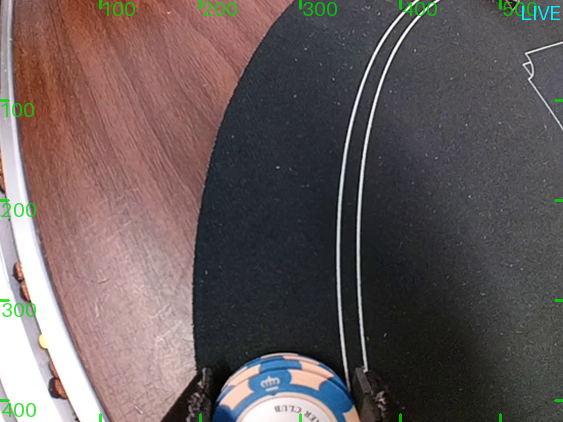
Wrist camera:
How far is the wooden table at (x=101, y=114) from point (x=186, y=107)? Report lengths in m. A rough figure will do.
0.04 metres
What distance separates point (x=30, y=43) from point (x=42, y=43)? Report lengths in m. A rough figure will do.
0.01 metres
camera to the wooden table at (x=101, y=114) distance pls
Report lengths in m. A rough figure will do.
0.12 metres
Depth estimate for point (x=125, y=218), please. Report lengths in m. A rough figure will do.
0.11 metres
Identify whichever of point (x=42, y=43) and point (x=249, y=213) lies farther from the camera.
point (x=42, y=43)
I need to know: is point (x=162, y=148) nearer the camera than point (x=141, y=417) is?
no
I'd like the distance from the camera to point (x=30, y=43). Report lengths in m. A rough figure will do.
0.14 metres
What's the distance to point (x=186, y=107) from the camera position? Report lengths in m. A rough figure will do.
0.12 metres
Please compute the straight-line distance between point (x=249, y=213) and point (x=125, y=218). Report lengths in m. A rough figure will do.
0.04 metres
